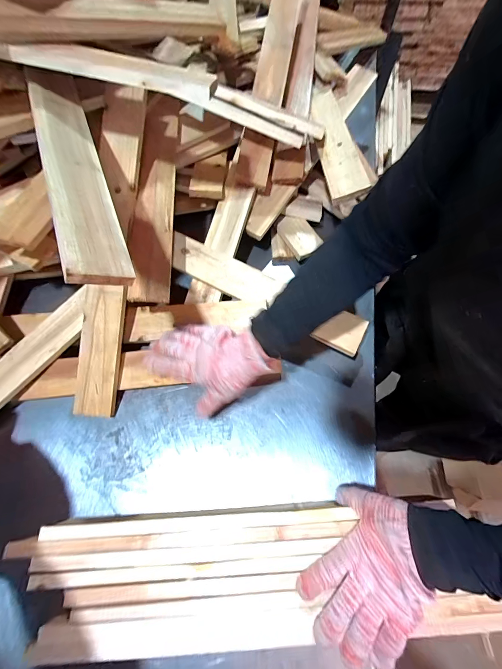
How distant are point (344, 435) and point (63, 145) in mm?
531

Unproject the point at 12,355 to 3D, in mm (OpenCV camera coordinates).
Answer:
(-376, 34, 459)

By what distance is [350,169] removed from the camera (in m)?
0.483

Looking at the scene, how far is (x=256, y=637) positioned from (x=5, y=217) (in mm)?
612

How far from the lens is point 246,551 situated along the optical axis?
33.5 cm

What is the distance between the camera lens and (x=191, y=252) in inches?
20.05

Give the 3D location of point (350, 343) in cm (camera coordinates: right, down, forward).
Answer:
(15.6, 1.5, 45.5)

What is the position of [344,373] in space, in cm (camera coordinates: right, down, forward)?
(15.1, 6.3, 47.2)

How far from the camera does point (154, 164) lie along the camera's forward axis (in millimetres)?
492

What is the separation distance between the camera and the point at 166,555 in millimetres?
335

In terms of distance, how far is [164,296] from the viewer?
0.435 m

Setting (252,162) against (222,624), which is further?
(252,162)

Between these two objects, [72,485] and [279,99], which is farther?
[279,99]

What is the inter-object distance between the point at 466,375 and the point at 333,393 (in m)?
0.241

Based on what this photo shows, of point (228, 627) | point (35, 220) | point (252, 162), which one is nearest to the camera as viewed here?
point (228, 627)

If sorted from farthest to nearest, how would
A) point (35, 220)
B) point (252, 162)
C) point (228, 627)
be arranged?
point (252, 162) → point (35, 220) → point (228, 627)

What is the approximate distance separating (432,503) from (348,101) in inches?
30.39

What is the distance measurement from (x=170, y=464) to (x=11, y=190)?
0.483 metres

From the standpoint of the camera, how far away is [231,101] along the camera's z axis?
0.499 m

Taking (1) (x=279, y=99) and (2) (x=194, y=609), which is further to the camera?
(1) (x=279, y=99)

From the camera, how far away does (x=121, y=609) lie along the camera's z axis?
31.5cm

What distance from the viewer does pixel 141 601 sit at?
31.7 cm

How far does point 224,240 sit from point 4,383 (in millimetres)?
422
